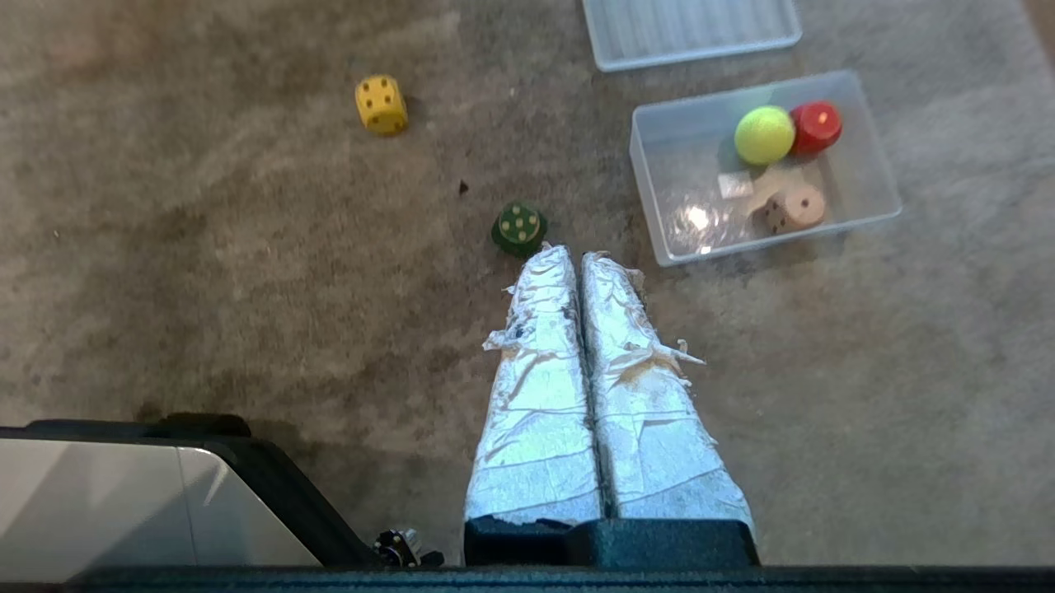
Scanning the photo from right to left, which object comes up first: the yellow die at (379, 100) or the tennis ball?
The tennis ball
Sliding the yellow die at (379, 100) straight sideways in the image until it meets the tennis ball, which direction would it travel: left or right?
Right
Using top-left origin pixel coordinates, which of the green die at (518, 231) or the yellow die at (379, 100) has the maximum vertical coordinate?
The green die
